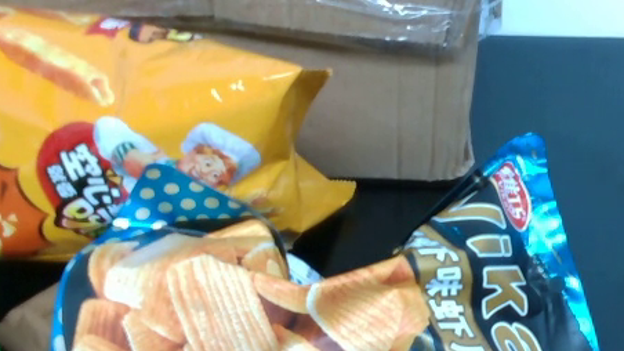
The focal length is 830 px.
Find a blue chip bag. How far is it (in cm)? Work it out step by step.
Position in the image: (450, 350)
Edges: (55, 339), (583, 293)
Size in the image = √((583 − 55)² + (339 − 293)²) = 530 px
Real size ≈ 20.0 cm
Distance = focal length × real size / size in the image = 830 × 20.0 / 530 = 31.3 cm
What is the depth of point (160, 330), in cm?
27.9
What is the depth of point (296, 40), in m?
0.389
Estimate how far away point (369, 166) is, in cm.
44.8
